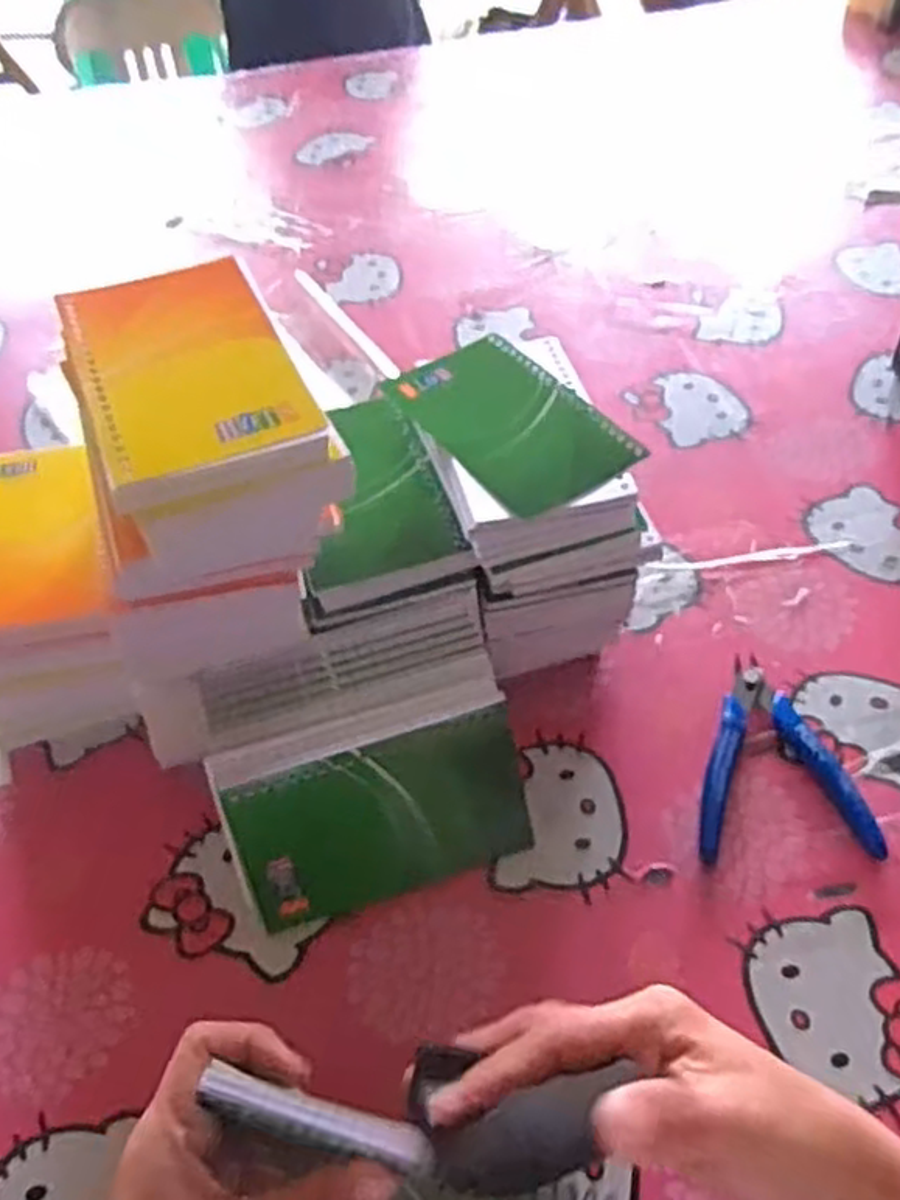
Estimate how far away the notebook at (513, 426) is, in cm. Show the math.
Edges: (381, 387), (646, 456)
Physical size ≈ 13.9 cm
Size in the image = √((646 - 381)² + (456 - 387)²) = 274 px
Focal length ≈ 990 px
Distance = focal length · physical size / size in the image = 990 · 13.9 / 274 = 50.2 cm
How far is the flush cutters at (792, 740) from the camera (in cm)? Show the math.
Edges: (738, 667), (883, 860)
Physical size ≈ 12.0 cm
Size in the image = √((883 - 738)² + (860 - 667)²) = 241 px
Distance = focal length · physical size / size in the image = 990 · 12.0 / 241 = 49.3 cm
